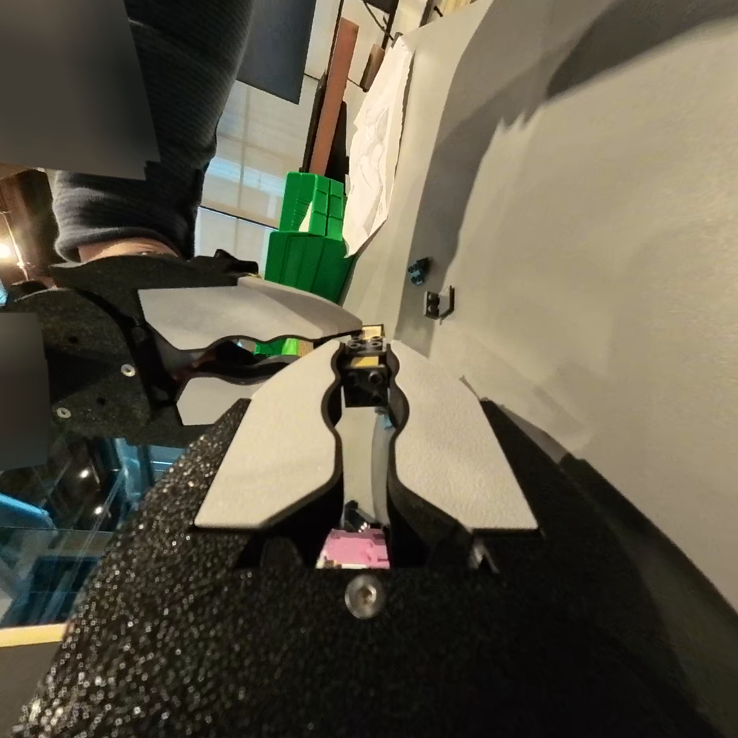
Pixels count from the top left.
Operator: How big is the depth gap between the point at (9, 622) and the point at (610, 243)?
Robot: Approx. 257.5 centimetres.
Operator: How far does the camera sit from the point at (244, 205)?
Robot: Approx. 388.6 centimetres.
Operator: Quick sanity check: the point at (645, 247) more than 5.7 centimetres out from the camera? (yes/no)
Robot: Yes.
